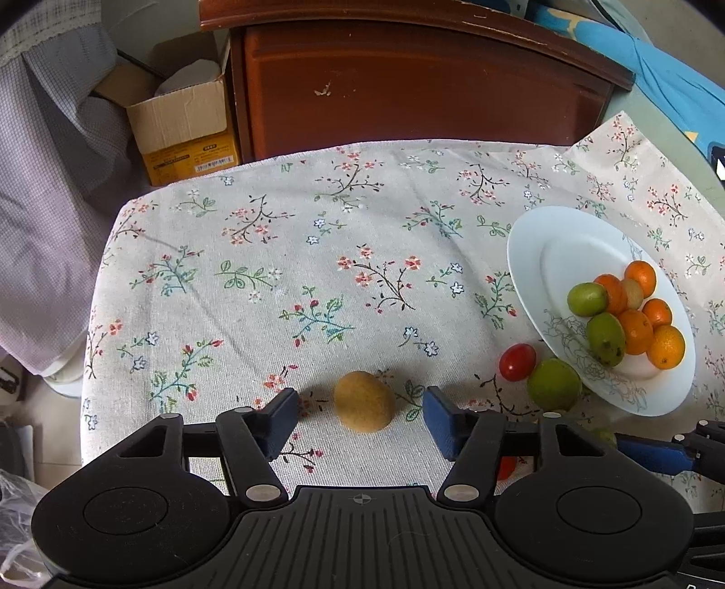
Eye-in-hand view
Operator: I want to know how far the brown fruit located at (364, 401) is from the wooden cabinet located at (408, 81). (Unit: mm) Reply in plain English.
Robot: Estimated: 275 millimetres.
Operator: Could a parallel gripper set to 40 millimetres close around the brown fruit? Return a boolean.
Robot: true
Operator: how far the cardboard box located at (181, 122) from the floral cloth located at (272, 272)
(Unit: mm) Reply in plain English.
Robot: It's about 277 millimetres.
